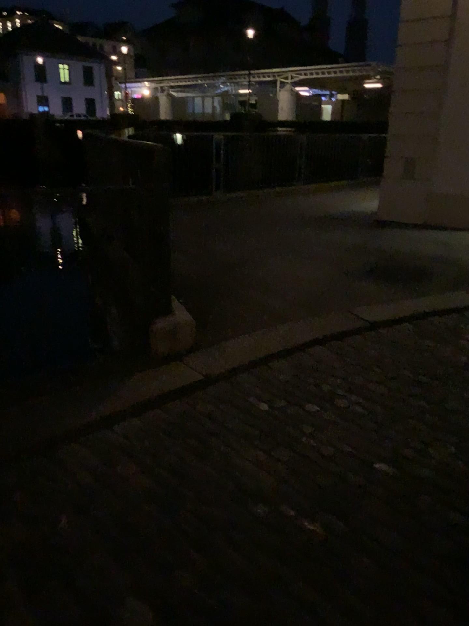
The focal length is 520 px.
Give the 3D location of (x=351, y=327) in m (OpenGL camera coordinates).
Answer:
(0.83, -0.15, -3.61)

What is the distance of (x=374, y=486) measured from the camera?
6.63ft

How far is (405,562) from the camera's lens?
1.65 metres

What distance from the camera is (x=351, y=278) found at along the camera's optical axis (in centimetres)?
463

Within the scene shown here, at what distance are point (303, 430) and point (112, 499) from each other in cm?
93

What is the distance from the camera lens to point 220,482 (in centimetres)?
206

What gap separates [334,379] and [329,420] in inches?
17.7

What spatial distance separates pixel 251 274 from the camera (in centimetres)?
471

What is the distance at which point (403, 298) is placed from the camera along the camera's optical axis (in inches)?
164

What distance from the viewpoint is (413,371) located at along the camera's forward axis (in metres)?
2.99

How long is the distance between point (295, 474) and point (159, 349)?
133 cm

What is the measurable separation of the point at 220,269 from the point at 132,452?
9.08ft

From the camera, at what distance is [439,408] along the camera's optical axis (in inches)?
102

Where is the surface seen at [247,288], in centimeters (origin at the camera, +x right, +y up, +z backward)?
(11, 15, -432)

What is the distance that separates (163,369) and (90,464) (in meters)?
0.88

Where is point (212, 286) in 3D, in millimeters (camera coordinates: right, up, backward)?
(-177, 169, -4363)

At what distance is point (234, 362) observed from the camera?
313 centimetres
